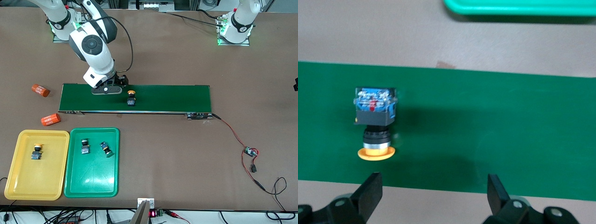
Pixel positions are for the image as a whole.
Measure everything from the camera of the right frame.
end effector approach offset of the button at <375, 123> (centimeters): 3.4
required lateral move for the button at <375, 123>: left
